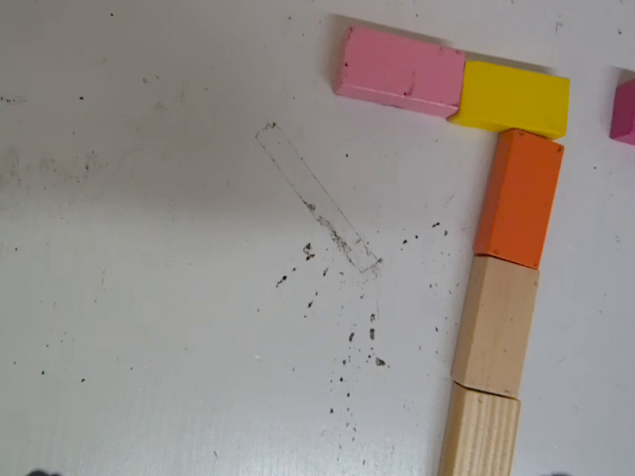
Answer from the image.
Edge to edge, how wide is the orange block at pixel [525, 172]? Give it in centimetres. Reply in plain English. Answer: Width-wise, the orange block at pixel [525, 172] comes in at 3.3 cm.
